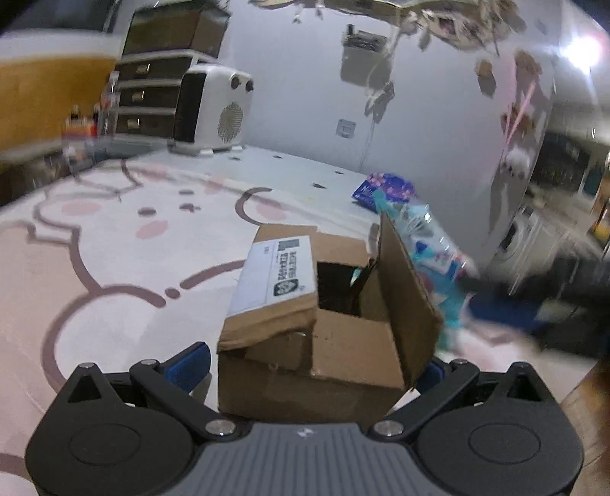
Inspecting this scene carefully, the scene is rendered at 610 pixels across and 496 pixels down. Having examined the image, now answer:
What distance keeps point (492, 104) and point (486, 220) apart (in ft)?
1.342

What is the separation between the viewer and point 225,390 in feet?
0.352

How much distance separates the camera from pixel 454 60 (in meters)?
0.599

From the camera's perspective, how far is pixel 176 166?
50.4 centimetres

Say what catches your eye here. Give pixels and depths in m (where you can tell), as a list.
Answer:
- pink-and-white rug [114,248]: 0.228 m
- blue-purple packet [385,189]
- white heater [214,111]: 0.559 m
- crumpled turquoise plastic wrapper [431,244]
- brown cardboard box [328,328]

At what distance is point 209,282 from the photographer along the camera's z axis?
22.5 cm

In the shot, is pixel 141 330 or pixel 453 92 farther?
pixel 453 92

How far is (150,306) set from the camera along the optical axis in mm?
184

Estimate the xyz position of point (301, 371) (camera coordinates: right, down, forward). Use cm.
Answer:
(-0.1, 3.3, 9.7)

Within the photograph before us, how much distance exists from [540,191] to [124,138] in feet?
10.674

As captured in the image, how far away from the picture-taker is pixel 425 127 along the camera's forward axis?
29.30 inches

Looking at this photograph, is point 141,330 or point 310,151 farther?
point 310,151

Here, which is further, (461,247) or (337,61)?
(461,247)

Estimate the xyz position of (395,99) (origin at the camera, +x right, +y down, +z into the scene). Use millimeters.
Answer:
(280, -553, 723)

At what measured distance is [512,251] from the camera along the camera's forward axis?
214.6cm

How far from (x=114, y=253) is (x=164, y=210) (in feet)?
0.363

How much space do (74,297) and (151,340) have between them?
83 mm

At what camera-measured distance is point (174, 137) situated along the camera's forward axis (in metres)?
0.574
